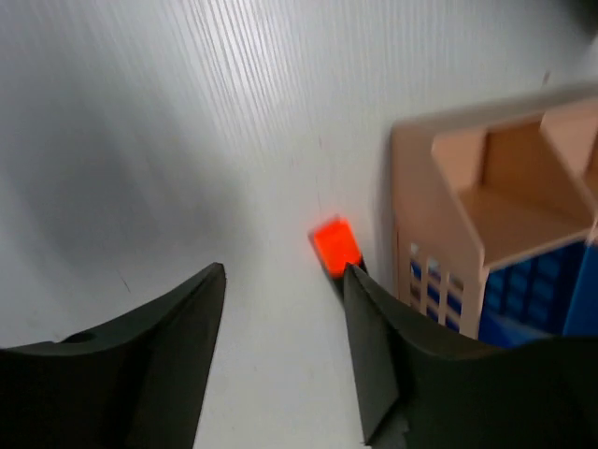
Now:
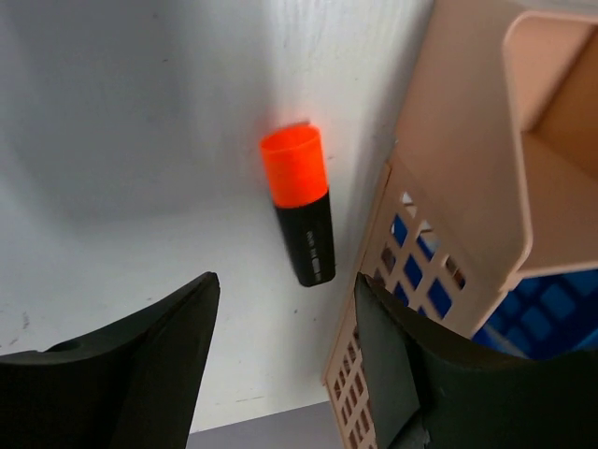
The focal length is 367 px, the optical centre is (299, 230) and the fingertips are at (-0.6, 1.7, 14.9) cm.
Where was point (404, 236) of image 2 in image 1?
[420, 272]
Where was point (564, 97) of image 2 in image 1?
[489, 164]
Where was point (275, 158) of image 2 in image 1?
[324, 241]
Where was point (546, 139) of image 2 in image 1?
[490, 189]
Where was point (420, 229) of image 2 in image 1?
[427, 264]
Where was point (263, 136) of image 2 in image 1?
[314, 230]
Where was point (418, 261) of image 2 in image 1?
[434, 285]
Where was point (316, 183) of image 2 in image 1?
[353, 251]
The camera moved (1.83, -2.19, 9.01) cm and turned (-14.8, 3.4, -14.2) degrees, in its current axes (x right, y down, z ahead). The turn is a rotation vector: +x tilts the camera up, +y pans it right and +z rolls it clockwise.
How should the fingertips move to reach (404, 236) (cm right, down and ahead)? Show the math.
In image 1: (420, 272)
Lens distortion: small
Without the rotation = (420, 272) rotated by (14.8, -3.4, 14.2) degrees = (394, 203)
Shift in y = 203 - 236 = -33 px
Pixels from centre = 203 - 230 = -27 px
Depth = (focal length * move down - pixels from centre * move ahead) / shift = (367 * (-2.19) - (-27) * 9.01) / (-33) = (-803.73 - (-243.27)) / (-33) = -560.46 / (-33) = 17.0 cm
Right of the camera = (x - centre x) * depth / focal length = (404 - 299) * 17.0 / 367 = 4.9 cm
Down from the camera = (y - centre y) * depth / focal length = (236 - 230) * 17.0 / 367 = 0.3 cm
Offset = (right, down, depth) - fingertips = (4.9, 0.3, 17.0) - (-0.6, 1.7, 14.9) = (5.5, -1.4, 2.1) cm
If I closed now, would that point be between the fingertips? no
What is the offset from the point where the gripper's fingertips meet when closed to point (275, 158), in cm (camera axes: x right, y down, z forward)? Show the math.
In image 1: (324, 241)
Lens distortion: small
Without the rotation = (324, 241) rotated by (14.8, -3.4, 14.2) degrees = (311, 149)
Shift in x = 311 - 275 = 36 px
Pixels from centre = 311 - 299 = 12 px
Depth = (focal length * move right - pixels from centre * move ahead) / shift = (367 * 1.83 - 12 * 9.01) / 36 = (671.61 - 108.12) / 36 = 563.49 / 36 = 15.7 cm
Right of the camera = (x - centre x) * depth / focal length = (275 - 299) * 15.7 / 367 = -1.0 cm
Down from the camera = (y - centre y) * depth / focal length = (158 - 230) * 15.7 / 367 = -3.1 cm
Offset = (right, down, depth) - fingertips = (-1.0, -3.1, 15.7) - (-0.6, 1.7, 14.9) = (-0.4, -4.8, 0.8) cm
If I closed now, would that point be between the fingertips? no
